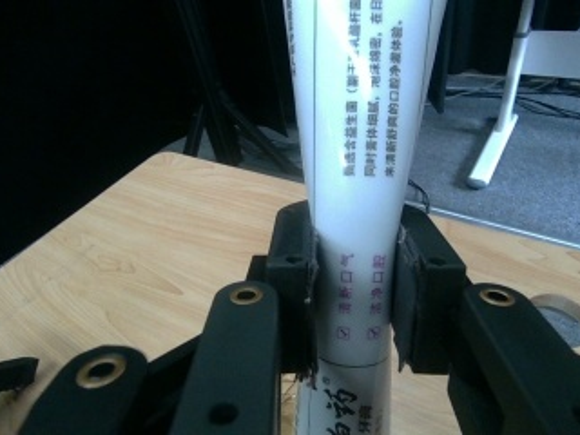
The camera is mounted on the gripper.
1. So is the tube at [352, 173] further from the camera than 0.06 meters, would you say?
yes
